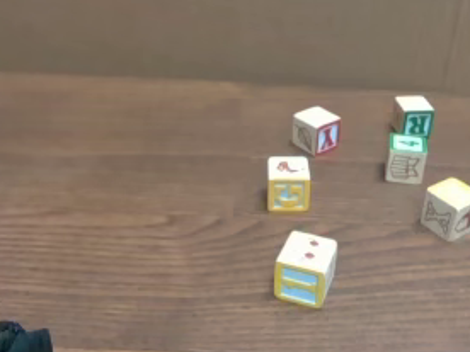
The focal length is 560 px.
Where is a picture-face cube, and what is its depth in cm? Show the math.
Position in the image: (307, 255)
Endpoints: (296, 304), (312, 236)
Apparent span = sqrt((312 - 296)**2 + (304 - 236)**2) = 70 px
True span ~ 4.1 cm
Distance from the camera = focal length * true span / apparent span = 560 * 4.1 / 70 = 32.8 cm
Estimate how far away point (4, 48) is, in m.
0.628
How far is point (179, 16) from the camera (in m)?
0.597
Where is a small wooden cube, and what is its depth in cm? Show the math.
Position in the image: (455, 201)
Endpoints: (438, 233), (466, 185)
Apparent span = sqrt((466 - 438)**2 + (233 - 185)**2) = 56 px
True span ~ 4.0 cm
Distance from the camera = focal length * true span / apparent span = 560 * 4.0 / 56 = 40.0 cm
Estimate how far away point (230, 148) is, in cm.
49.3
